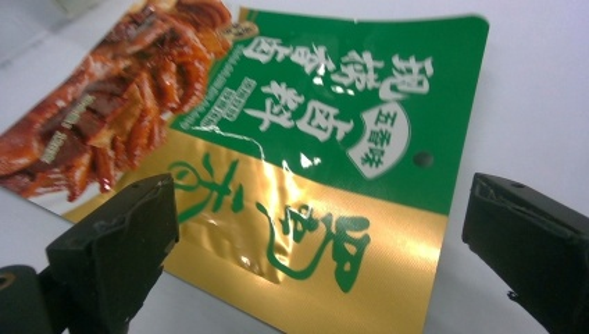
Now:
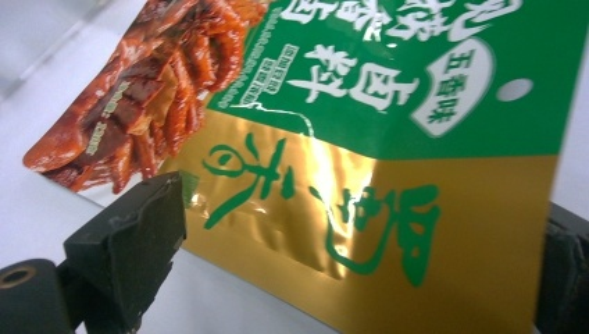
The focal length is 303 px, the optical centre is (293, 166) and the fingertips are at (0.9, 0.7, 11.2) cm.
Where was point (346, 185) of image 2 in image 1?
[287, 203]
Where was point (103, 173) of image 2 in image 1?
[58, 181]
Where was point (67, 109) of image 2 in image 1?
[23, 115]
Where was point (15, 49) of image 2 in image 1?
out of view
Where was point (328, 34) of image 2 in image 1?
[282, 73]
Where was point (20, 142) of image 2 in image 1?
out of view
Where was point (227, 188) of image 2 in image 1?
[182, 201]
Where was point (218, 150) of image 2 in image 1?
[177, 166]
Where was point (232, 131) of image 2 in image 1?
[191, 150]
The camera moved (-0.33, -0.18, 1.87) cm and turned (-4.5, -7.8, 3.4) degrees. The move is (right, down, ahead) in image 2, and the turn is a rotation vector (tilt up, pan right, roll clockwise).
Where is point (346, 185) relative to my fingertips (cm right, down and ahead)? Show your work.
In image 1: (287, 203)
Lens distortion: small
With the camera's turn undone = (287, 203) rotated by (4.5, 7.8, -3.4) degrees = (330, 178)
Shift in x = 330 − 346 = -16 px
Pixels from centre = 330 − 293 = 37 px
Depth = (focal length × move right − pixels from centre × move ahead) / shift = (303 × (-0.33) − 37 × 1.87) / (-16) = (-99.99 − 69.19) / (-16) = -169.18 / (-16) = 10.6 cm
Right of the camera = (x − centre x) × depth / focal length = (346 − 293) × 10.6 / 303 = 1.9 cm
Down from the camera = (y − centre y) × depth / focal length = (185 − 166) × 10.6 / 303 = 0.7 cm
Offset = (right, down, depth) − fingertips = (1.9, 0.7, 10.6) − (0.9, 0.7, 11.2) = (1.0, 0.0, -0.6) cm
Is that point where the fingertips would close? yes
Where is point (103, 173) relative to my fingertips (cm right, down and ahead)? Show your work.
In image 1: (58, 181)
Lens distortion: small
With the camera's turn undone = (58, 181) rotated by (4.5, 7.8, -3.4) degrees = (119, 168)
Shift in x = 119 − 103 = 16 px
Pixels from centre = 119 − 293 = -174 px
Depth = (focal length × move right − pixels from centre × move ahead) / shift = (303 × (-0.33) − (-174) × 1.87) / 16 = (-99.99 − (-325.38)) / 16 = 225.39 / 16 = 14.1 cm
Right of the camera = (x − centre x) × depth / focal length = (103 − 293) × 14.1 / 303 = -8.8 cm
Down from the camera = (y − centre y) × depth / focal length = (173 − 166) × 14.1 / 303 = 0.3 cm
Offset = (right, down, depth) − fingertips = (-8.8, 0.3, 14.1) − (0.9, 0.7, 11.2) = (-9.7, -0.4, 2.9) cm
Is that point where the fingertips would close? no
